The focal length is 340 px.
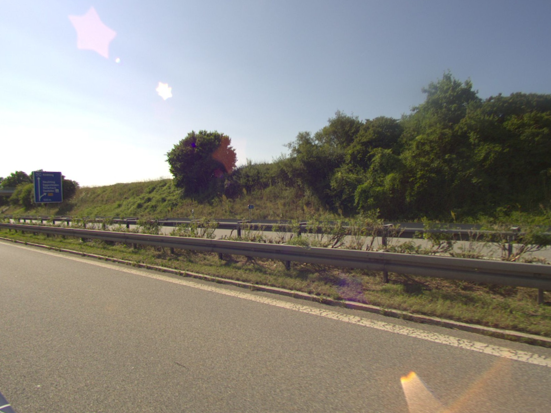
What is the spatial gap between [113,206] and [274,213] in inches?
1235

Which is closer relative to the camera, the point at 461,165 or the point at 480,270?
the point at 480,270

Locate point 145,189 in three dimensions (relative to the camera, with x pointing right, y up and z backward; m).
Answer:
(-18.65, 2.38, -48.21)

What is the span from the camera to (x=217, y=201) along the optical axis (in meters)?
34.5

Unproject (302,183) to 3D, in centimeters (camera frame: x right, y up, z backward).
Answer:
(211, 182, -2774)

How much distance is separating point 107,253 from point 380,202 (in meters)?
16.8

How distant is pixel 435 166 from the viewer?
21.4 m

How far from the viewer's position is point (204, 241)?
26.3 feet

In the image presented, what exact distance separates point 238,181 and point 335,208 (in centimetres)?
1217

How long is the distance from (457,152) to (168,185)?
1390 inches

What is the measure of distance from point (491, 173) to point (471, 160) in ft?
4.33

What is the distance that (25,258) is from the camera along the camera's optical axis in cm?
1087

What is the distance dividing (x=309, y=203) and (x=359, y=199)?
544cm

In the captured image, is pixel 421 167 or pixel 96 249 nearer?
pixel 96 249

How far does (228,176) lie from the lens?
35.0 m

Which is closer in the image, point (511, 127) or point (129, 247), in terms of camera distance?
point (129, 247)

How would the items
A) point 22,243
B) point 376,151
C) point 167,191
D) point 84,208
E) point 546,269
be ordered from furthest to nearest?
1. point 84,208
2. point 167,191
3. point 376,151
4. point 22,243
5. point 546,269

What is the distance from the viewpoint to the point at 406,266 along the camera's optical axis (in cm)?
532

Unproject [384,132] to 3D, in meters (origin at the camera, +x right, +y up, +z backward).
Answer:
(7.65, 5.12, -25.09)

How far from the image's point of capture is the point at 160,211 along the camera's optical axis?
3932 cm

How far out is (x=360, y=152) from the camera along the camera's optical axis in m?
24.2

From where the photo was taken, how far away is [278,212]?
2864 centimetres

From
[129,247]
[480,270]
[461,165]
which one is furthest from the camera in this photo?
[461,165]
